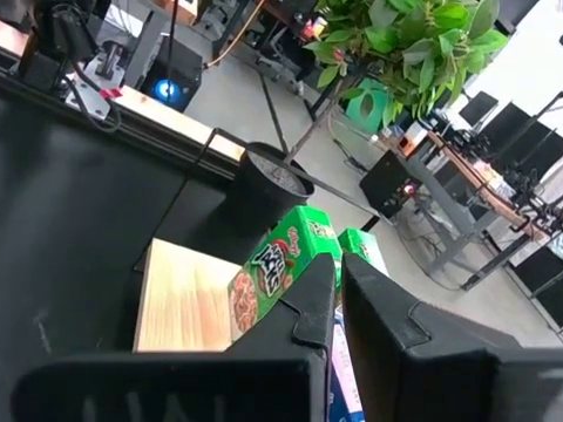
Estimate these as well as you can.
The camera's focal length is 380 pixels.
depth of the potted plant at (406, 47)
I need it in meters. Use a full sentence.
From the lens, the potted plant at (406, 47) is about 0.39m away.
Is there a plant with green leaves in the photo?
Yes, a plant with green leaves is visible.
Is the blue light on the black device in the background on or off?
It is on.
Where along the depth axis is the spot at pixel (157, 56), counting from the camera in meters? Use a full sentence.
The spot at pixel (157, 56) lies at roughly 1.81m from the camera.
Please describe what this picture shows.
A black gripper is positioned near a green printed carton and a light wooden block on a dark surface, with a potted plant, desks and electronic equipment in the background.
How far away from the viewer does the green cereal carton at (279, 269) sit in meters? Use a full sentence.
From the viewpoint of this photo, the green cereal carton at (279, 269) is 0.33m away.
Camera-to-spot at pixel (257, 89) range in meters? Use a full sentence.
From where the picture was taken, the spot at pixel (257, 89) is about 3.90m away.
